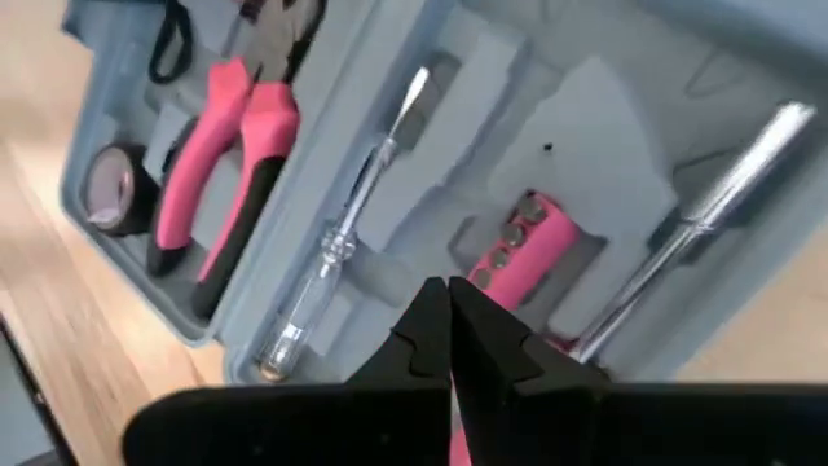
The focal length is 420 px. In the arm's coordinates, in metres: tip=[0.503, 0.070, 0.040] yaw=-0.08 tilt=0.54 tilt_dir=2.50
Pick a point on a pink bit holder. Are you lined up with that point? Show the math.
Pink bit holder: at (524, 246)
Where the gripper would land: (491, 282)
Offset right in the image ≈ 0.010 m
Offset up in the image ≈ 0.013 m
Image right, in the arm's axes = (cos(yaw), sin(yaw)) = (cos(-0.08), sin(-0.08)) = (0.997, -0.080)
Image up, in the arm's axes = (-sin(yaw), cos(yaw)) = (0.080, 0.997)
Move = offset right × image right + offset up × image up = 0.010 × (0.997, -0.080) + 0.013 × (0.080, 0.997) = (0.011, 0.012) m
Goal = tip + move = (0.503, 0.070) + (0.011, 0.012) = (0.514, 0.082) m
Length of the move = √(0.011² + 0.012²) = 0.016 m
Lined up (within 0.02 m)? 0.016 < 0.02, so yes
